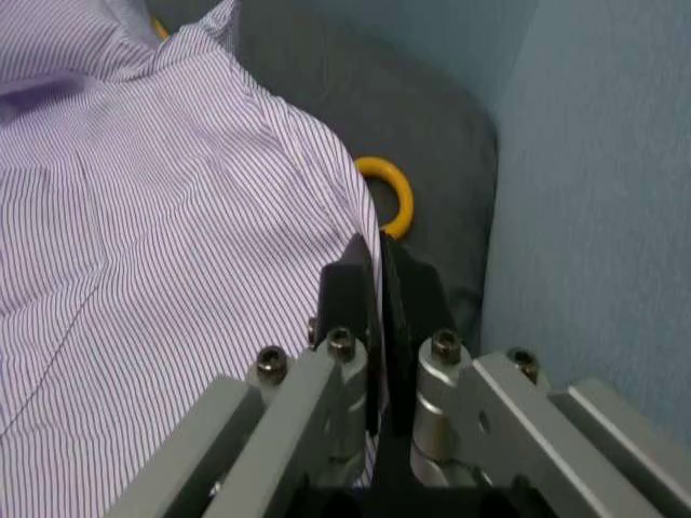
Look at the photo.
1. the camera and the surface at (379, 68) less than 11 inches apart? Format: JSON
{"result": false}
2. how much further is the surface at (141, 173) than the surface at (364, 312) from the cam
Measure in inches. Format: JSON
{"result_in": 4.0}
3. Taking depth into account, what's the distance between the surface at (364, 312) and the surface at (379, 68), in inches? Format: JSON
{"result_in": 13.9}
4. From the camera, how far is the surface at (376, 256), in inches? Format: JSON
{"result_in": 5.0}
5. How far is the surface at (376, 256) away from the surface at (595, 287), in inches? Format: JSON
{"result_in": 3.9}
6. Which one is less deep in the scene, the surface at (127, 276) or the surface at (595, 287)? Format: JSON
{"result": "surface at (595, 287)"}
